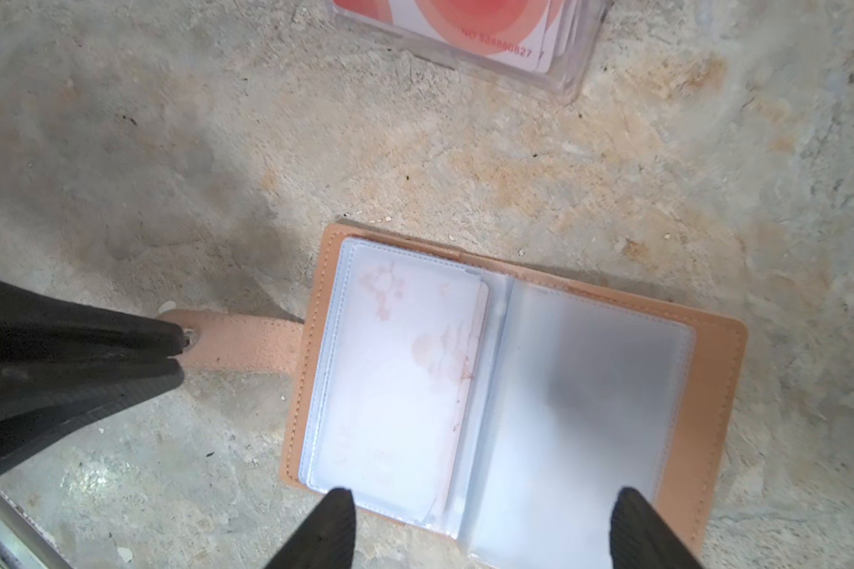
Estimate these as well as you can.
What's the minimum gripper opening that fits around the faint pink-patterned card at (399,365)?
6.2 centimetres.
